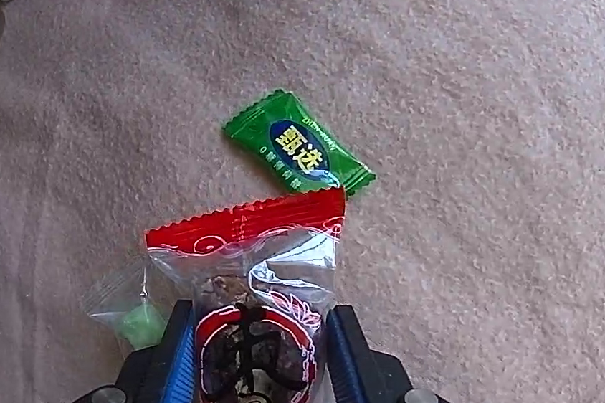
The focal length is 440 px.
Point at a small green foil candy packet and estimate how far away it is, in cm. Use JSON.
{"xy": [277, 127], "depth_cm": 14.2}
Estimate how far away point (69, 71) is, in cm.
16.5
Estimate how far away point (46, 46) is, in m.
0.171
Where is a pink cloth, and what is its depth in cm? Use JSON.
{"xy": [592, 225], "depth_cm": 12.2}
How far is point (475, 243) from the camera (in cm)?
13.0
